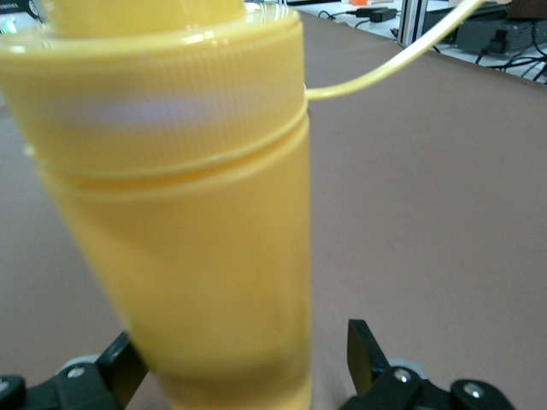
### Which is the more faraway one, the point at (344,73) or the point at (93,295)?
point at (344,73)

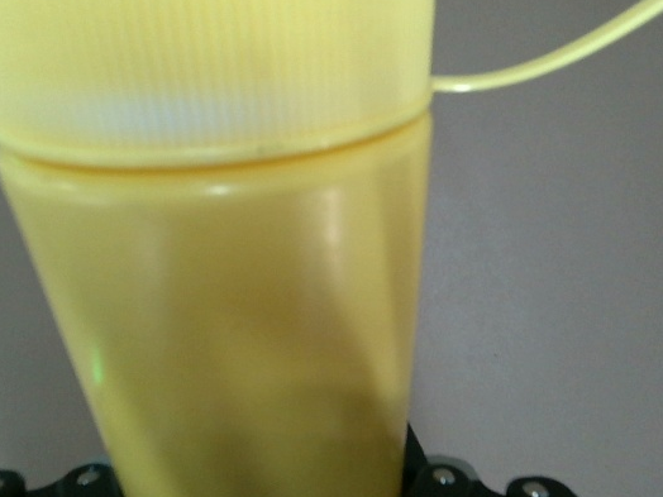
### Which is the more faraway one, the point at (30,167) or the point at (476,463)?
point at (476,463)

